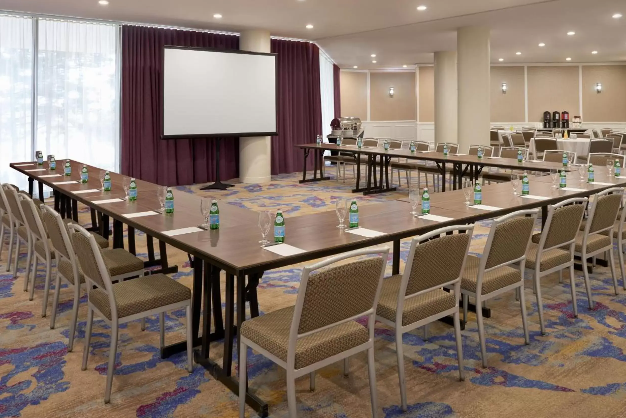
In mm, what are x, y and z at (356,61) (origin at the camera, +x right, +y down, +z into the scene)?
(1223, -4157, 16146)

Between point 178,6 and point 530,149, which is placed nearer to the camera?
point 178,6

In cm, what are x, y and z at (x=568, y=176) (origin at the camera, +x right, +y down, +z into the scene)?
(259, -33, 574)

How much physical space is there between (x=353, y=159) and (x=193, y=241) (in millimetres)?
7785

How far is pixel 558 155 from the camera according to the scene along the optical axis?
27.5 ft

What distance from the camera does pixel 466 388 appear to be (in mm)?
2878

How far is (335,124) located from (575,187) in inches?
391

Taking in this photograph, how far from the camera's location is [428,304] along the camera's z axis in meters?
2.83

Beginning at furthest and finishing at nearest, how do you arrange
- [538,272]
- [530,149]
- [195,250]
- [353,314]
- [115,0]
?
[530,149]
[115,0]
[538,272]
[195,250]
[353,314]

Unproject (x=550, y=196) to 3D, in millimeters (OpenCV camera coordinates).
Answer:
(1882, -102, 4506)

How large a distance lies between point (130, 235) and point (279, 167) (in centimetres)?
758

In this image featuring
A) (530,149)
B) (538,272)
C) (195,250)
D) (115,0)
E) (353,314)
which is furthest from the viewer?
(530,149)

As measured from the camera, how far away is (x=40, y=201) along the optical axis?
4340 mm

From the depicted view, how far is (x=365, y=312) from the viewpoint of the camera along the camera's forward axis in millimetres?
2513

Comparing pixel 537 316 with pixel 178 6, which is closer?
pixel 537 316

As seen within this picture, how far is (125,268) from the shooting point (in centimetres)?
374

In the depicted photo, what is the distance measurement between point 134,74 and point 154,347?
7.97 metres

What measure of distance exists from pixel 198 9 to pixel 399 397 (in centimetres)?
746

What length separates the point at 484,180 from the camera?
342 inches

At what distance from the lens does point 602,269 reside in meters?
4.94

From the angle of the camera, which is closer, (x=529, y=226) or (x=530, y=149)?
(x=529, y=226)

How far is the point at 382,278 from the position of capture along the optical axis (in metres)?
2.56

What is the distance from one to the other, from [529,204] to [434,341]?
1369mm
